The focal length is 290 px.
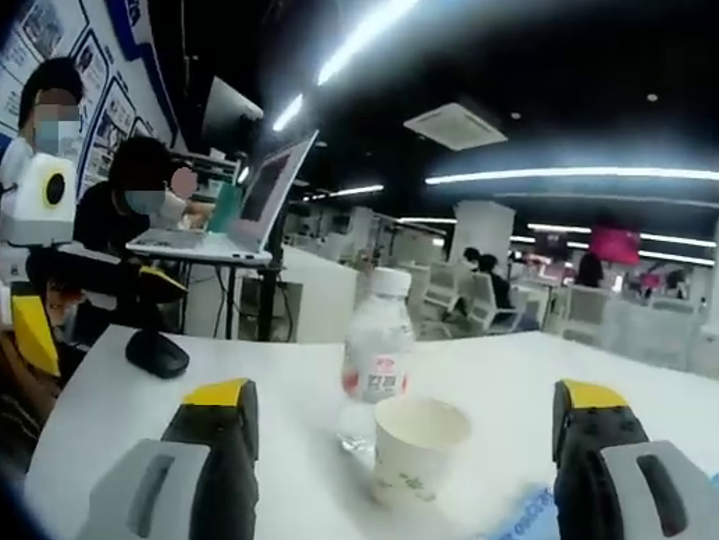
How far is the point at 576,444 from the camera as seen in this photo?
57 mm

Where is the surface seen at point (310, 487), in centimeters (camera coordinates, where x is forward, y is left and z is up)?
(19.3, 4.7, -18.0)

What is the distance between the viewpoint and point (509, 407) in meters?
0.37

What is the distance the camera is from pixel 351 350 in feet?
0.81

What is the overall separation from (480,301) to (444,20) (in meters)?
2.60

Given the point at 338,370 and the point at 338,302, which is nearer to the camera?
the point at 338,370

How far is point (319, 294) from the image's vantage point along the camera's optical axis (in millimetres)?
1963

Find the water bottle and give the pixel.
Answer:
(376, 359)

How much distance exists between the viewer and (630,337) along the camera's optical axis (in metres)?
0.75

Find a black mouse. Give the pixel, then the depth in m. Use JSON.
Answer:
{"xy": [155, 355], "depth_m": 0.297}

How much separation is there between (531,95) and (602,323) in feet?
7.81

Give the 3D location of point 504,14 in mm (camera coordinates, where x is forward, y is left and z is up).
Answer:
(1318, -969, 1850)

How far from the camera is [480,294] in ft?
8.95

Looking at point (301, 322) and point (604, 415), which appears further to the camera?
point (301, 322)

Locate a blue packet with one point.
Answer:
(522, 536)

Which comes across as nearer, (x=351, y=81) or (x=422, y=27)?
(x=422, y=27)

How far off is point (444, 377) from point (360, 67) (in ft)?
9.89

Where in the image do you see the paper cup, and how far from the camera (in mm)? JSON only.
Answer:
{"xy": [417, 450], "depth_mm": 160}

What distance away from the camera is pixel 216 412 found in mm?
81

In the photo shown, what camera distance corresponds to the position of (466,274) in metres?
2.89
